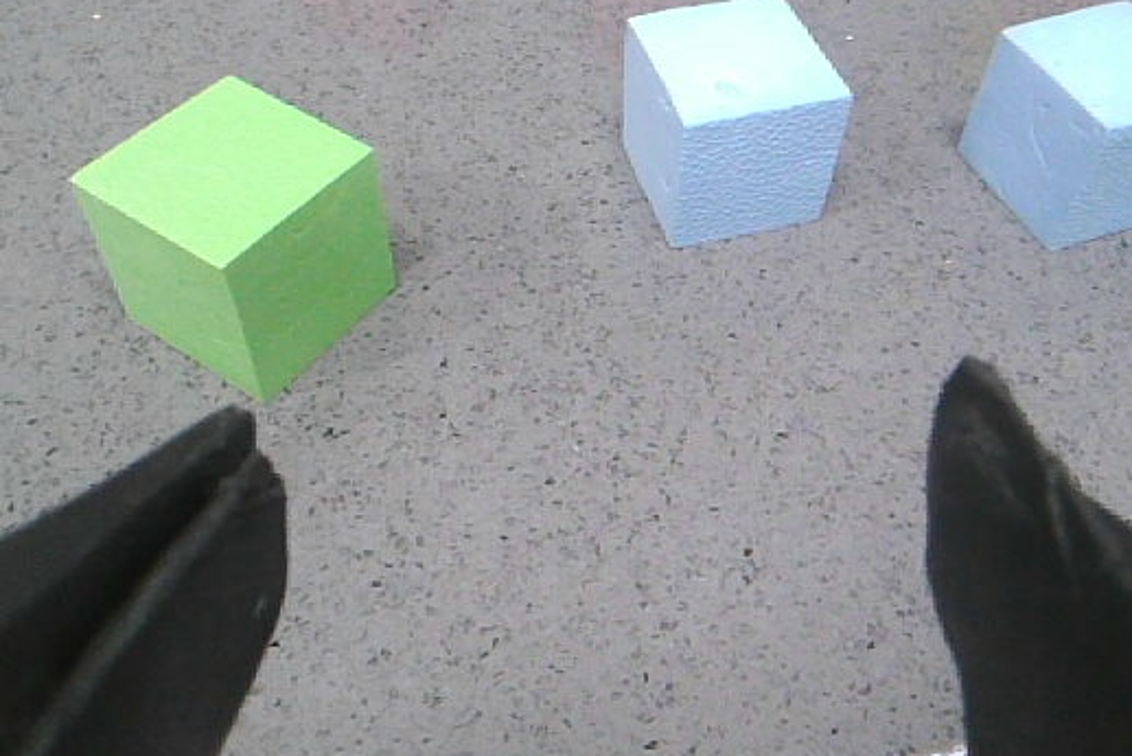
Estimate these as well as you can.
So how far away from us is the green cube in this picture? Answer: That's 29.5 cm.
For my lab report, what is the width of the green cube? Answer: My estimate is 9.1 cm.
